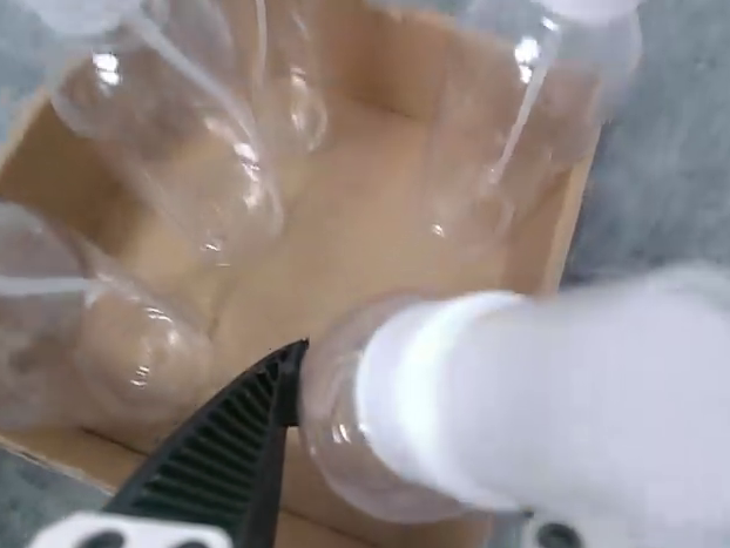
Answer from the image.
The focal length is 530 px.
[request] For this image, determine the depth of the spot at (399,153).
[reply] 224 mm
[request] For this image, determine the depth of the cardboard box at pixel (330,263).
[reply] 209 mm
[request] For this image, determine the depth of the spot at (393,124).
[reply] 227 mm
